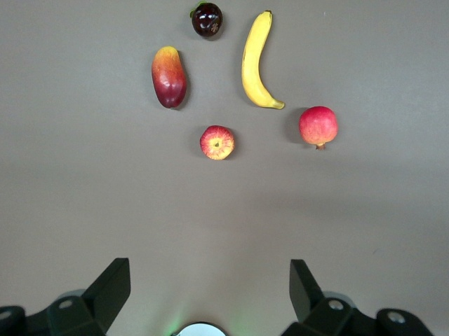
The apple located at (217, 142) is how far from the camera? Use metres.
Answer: Around 0.549 metres.
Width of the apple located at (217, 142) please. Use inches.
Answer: 2.7 inches
